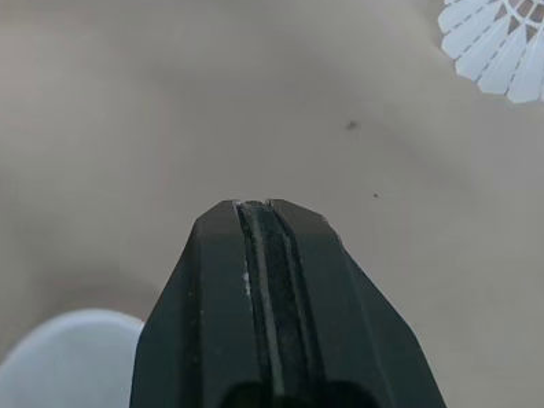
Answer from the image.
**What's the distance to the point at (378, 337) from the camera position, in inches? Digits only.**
2.6

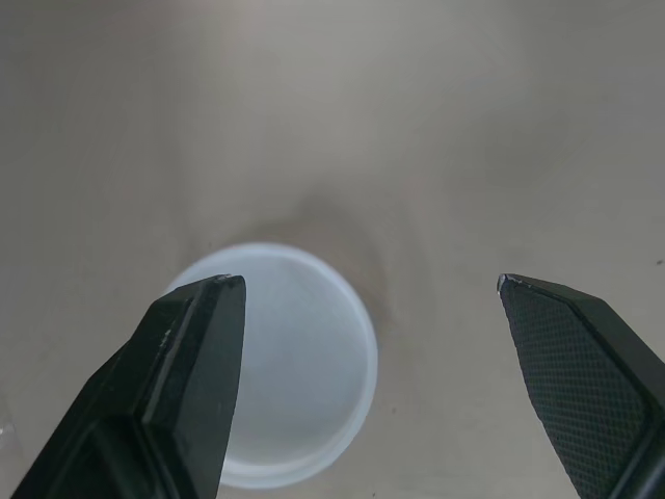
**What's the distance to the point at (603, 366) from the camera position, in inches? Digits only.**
2.5

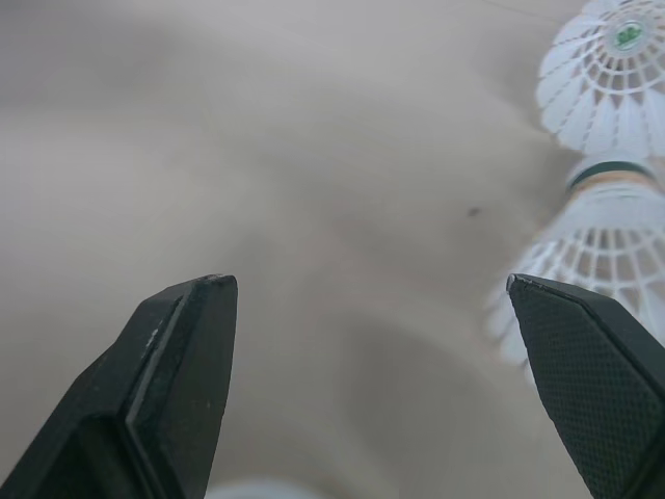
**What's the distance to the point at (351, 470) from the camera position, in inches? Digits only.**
3.7

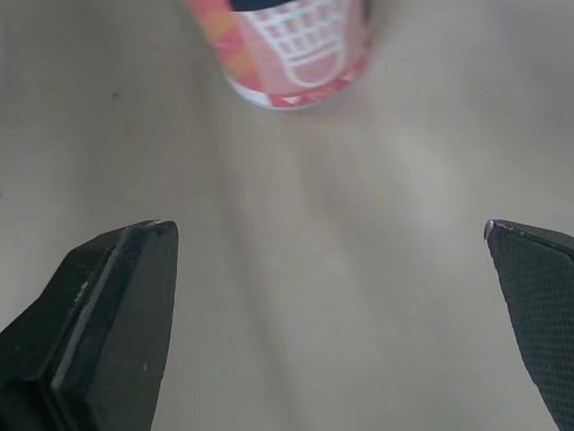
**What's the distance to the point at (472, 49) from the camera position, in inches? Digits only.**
6.3

